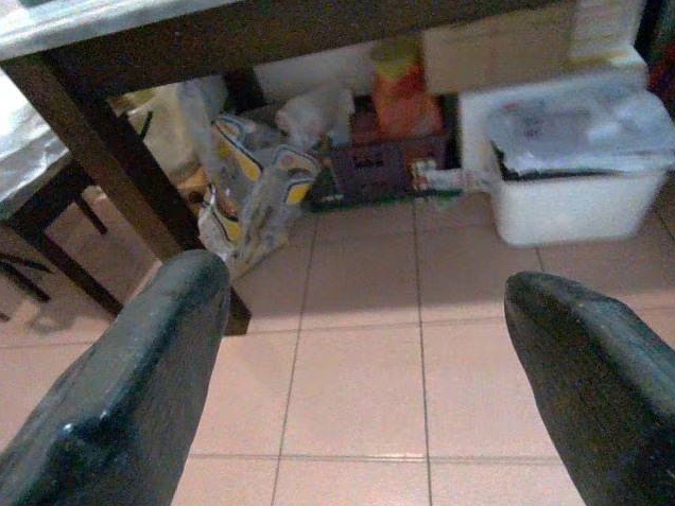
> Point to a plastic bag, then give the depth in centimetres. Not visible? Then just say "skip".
[254, 193], 103.7 cm
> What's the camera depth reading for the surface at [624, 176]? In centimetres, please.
81.9 cm
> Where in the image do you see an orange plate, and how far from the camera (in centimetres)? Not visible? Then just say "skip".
skip
